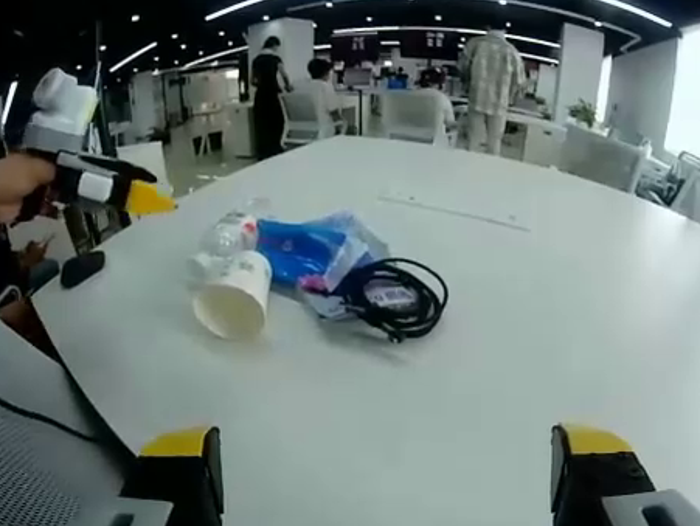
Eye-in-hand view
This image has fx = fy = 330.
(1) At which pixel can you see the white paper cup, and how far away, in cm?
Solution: (235, 297), 29.4 centimeters
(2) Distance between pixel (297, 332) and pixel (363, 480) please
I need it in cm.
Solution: Somewhere around 16.4 centimeters.
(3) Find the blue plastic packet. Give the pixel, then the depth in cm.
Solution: (306, 249), 38.8 centimeters
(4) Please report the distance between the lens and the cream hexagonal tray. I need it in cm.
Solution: There isn't a cream hexagonal tray in this view.
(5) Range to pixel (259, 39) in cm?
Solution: It's 486.6 centimeters away.
